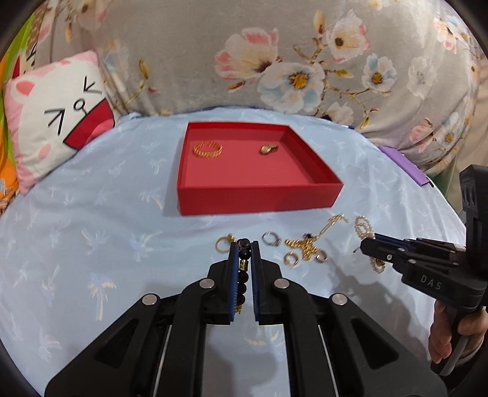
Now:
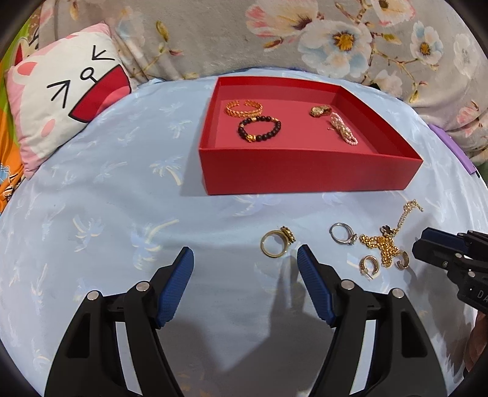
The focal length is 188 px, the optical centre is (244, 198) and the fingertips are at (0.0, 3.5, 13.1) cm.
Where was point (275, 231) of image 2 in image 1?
[224, 237]
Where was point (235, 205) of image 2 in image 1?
[199, 222]
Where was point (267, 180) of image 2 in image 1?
[219, 207]
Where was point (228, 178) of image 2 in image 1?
[195, 206]
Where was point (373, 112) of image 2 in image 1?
[310, 150]
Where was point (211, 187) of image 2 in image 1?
[184, 211]
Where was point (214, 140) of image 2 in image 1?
[185, 178]
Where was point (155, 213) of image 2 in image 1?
[146, 226]
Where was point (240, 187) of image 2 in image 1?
[203, 211]
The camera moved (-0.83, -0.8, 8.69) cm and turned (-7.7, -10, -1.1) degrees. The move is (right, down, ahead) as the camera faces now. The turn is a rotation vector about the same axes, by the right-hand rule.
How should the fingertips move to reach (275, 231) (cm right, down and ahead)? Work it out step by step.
Same point in image 1: (224, 237)
Lens distortion: small
With the camera's turn undone = (224, 237) rotated by (7.7, 10, 1.1) degrees = (257, 211)
Shift in y = 211 - 231 = -20 px
Pixels from centre = 211 - 198 = 13 px
Depth = (focal length * move down - pixels from centre * move ahead) / shift = (188 * (-0.8) - 13 * 8.69) / (-20) = (-150.4 - 112.97) / (-20) = -263.37 / (-20) = 13.2 cm
Right of the camera = (x - centre x) * depth / focal length = (275 - 244) * 13.2 / 188 = 2.2 cm
Down from the camera = (y - centre y) * depth / focal length = (231 - 198) * 13.2 / 188 = 2.3 cm
From the fingertips = (right, down, depth) - fingertips = (2.2, 2.3, 13.2) - (0.0, 3.5, 13.1) = (2.2, -1.2, 0.1) cm
Between the fingers? maybe
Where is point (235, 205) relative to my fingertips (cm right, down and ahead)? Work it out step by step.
Same point in image 1: (199, 222)
Lens distortion: small
With the camera's turn undone = (199, 222) rotated by (7.7, 10, 1.1) degrees = (233, 196)
Shift in y = 196 - 205 = -9 px, too small to triangulate
Depth: about 15.7 cm
Right of the camera = (x - centre x) * depth / focal length = (235 - 244) * 15.7 / 188 = -0.8 cm
Down from the camera = (y - centre y) * depth / focal length = (205 - 198) * 15.7 / 188 = 0.6 cm
From the fingertips = (right, down, depth) - fingertips = (-0.8, 0.6, 15.7) - (0.0, 3.5, 13.1) = (-0.8, -2.9, 2.6) cm
Between the fingers? no
